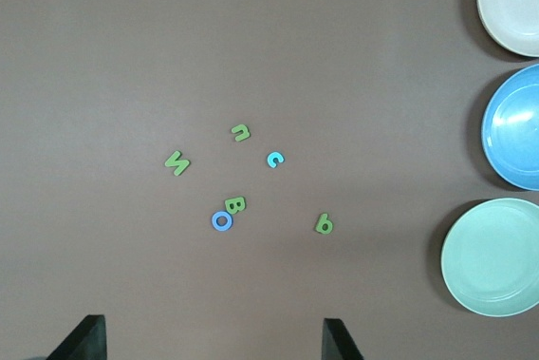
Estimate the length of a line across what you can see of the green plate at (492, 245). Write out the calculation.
Actual size ~ 19.3 cm
Edge pixels: (490, 200), (490, 315)
Size in pixels = 315 - 200 = 115 px
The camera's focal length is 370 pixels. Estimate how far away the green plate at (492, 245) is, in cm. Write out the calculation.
Depth = focal length * actual size / size in pixels = 370 * 19.3 / 115 = 62.1 cm
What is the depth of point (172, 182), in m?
0.61
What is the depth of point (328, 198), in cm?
60.9
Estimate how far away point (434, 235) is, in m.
0.61
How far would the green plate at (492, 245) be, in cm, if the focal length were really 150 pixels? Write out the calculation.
Depth = focal length * actual size / size in pixels = 150 * 19.3 / 115 = 25.2 cm
